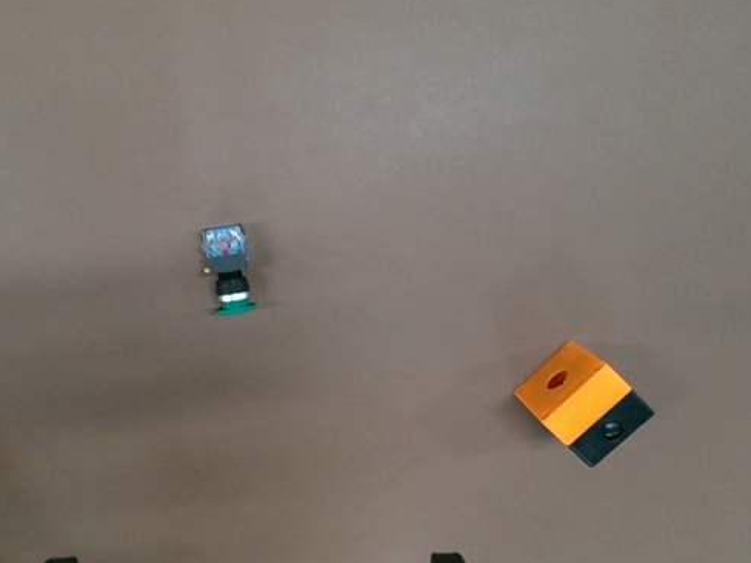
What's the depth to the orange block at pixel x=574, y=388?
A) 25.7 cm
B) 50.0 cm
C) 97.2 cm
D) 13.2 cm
B

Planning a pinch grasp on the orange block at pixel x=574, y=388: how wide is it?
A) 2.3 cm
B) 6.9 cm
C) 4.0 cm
B

